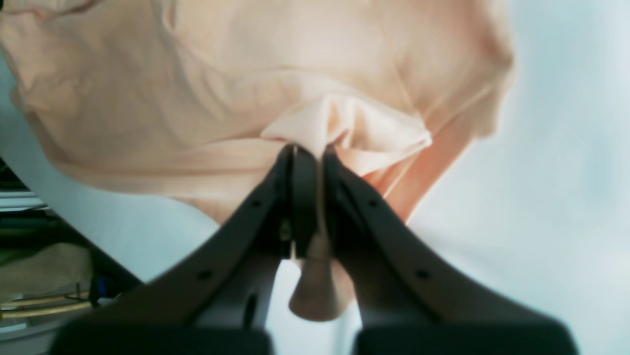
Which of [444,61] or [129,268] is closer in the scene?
[444,61]

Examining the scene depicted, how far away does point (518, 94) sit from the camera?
0.136m

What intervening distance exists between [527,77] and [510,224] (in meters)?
0.074

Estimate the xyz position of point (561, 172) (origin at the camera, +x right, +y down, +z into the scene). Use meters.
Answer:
(0.118, -0.003, 0.128)

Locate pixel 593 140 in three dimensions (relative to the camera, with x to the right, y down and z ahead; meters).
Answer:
(0.128, -0.017, 0.122)

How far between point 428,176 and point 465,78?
0.183 feet

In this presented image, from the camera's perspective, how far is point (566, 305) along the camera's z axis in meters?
0.127

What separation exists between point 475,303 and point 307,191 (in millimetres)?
57

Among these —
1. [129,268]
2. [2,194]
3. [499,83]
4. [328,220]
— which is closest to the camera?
[328,220]

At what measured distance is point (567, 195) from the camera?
127mm

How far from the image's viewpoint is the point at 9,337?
0.236 meters

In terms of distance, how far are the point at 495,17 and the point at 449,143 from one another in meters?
0.067

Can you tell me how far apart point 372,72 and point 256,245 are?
12.0 centimetres

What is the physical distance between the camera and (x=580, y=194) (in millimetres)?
125

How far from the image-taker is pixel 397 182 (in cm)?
14.8

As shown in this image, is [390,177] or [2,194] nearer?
[390,177]

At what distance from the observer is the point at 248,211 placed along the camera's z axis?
8.1 centimetres

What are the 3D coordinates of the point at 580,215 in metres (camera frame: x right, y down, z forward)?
(0.124, 0.017, 0.125)

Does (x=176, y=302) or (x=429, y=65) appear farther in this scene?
(x=429, y=65)

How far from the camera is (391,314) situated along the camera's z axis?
6.4 centimetres

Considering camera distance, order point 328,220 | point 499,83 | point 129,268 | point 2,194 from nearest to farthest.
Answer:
1. point 328,220
2. point 499,83
3. point 129,268
4. point 2,194

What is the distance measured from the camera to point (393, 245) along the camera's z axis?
6.6 centimetres

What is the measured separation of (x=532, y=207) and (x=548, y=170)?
20 millimetres
